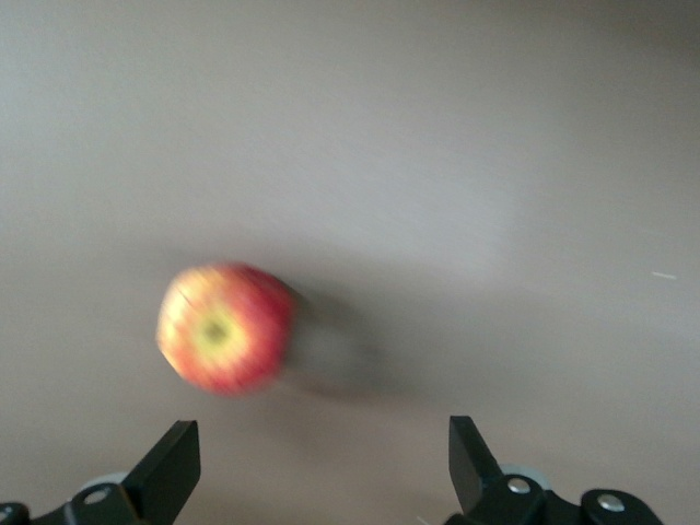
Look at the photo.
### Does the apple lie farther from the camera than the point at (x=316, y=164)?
No

